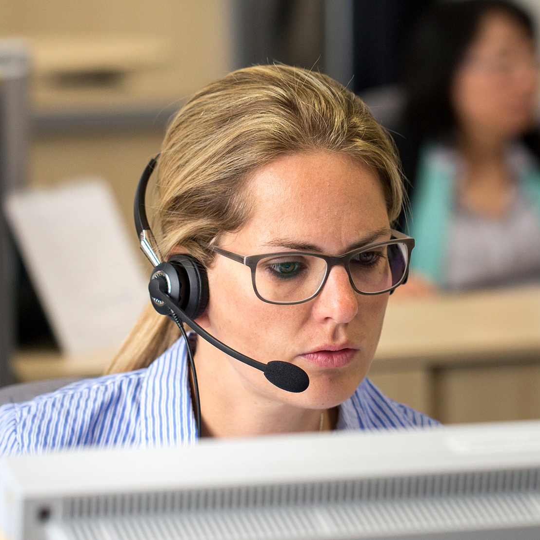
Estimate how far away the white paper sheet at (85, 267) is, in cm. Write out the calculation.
Opposite edges: (56, 187), (116, 345)
Actual size ≈ 17.2 cm
Size in the image = sqrt((116 - 56)^2 + (345 - 187)^2) = 169 px
Focal length ≈ 3020 px
Depth = focal length * actual size / size in the image = 3020 * 17.2 / 169 = 307.4 cm
